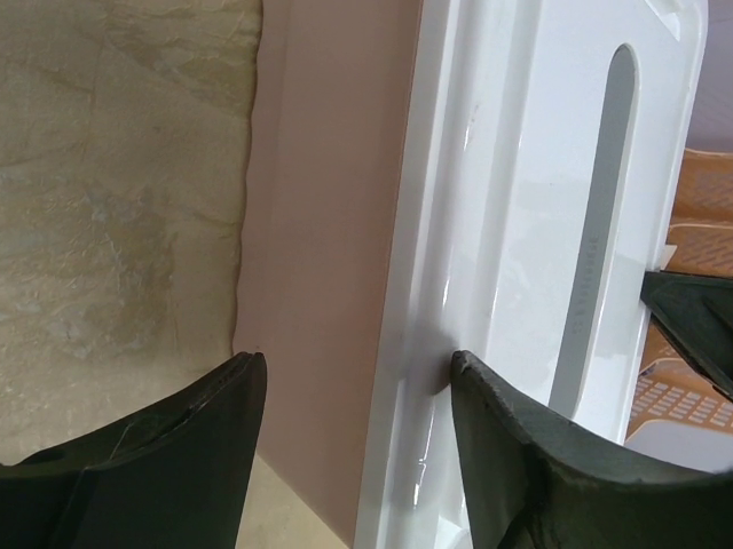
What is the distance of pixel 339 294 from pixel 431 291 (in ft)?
0.14

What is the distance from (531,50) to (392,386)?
0.11 meters

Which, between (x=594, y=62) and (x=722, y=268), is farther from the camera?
(x=722, y=268)

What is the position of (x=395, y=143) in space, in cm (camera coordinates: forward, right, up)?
(14.7, 0.9, 3.9)

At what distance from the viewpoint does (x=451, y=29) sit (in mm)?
127

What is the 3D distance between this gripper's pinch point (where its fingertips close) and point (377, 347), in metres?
0.009

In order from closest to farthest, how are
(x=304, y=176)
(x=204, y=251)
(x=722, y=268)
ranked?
(x=304, y=176) → (x=204, y=251) → (x=722, y=268)

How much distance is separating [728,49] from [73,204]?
811 mm

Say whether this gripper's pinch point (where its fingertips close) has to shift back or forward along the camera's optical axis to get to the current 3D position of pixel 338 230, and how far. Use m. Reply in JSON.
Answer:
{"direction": "forward", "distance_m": 0.025}

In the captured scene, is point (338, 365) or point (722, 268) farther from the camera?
point (722, 268)

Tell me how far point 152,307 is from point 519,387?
172mm

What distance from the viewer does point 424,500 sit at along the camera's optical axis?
0.15 metres

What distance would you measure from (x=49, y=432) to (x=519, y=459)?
0.22 m

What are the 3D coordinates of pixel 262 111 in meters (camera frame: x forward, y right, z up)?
(0.240, -0.050, 0.079)

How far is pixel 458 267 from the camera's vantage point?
141 millimetres

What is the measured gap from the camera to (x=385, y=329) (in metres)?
0.14

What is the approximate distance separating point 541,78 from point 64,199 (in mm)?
190

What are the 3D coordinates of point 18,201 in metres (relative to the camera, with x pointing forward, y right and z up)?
(0.196, -0.136, 0.029)

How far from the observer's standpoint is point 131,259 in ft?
0.75

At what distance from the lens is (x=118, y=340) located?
0.23 m

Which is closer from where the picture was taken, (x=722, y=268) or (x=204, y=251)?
(x=204, y=251)

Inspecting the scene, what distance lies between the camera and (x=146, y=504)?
7.0 cm

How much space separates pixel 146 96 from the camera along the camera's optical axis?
22.0 cm

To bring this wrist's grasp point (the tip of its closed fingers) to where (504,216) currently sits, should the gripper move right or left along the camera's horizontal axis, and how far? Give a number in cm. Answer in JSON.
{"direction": "right", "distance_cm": 4.6}

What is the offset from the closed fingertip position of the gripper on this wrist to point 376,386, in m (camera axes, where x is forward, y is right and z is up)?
(-0.003, 0.006, -0.007)

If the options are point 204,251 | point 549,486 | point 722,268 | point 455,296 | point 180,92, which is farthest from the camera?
point 722,268

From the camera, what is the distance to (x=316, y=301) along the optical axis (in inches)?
7.28
